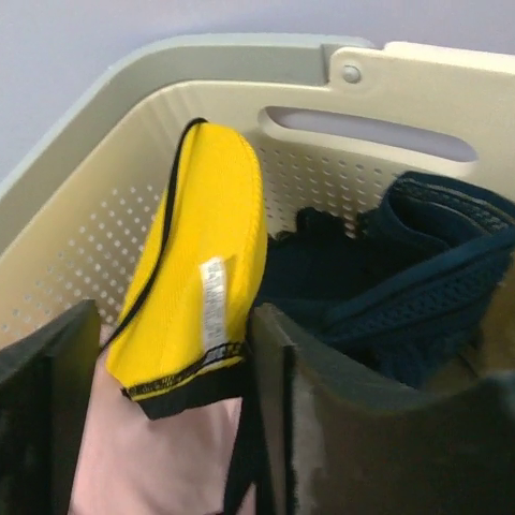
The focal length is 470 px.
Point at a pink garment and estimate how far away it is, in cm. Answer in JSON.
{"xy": [152, 461], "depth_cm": 21.9}
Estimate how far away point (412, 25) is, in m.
0.208
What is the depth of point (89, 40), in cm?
26.0
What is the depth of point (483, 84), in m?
0.180
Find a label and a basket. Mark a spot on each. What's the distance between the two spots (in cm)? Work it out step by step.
Label: at (212, 267), depth ≈ 15.9 cm
Basket: at (42, 252), depth ≈ 26.0 cm
Difference in the image plane ≈ 9.2 cm
Depth difference = 26.0 - 15.9 = 10.1 cm
Straight-line distance = √(difference in the image plane² + depth difference²) = √(9.2² + 10.1²) = 13.7 cm
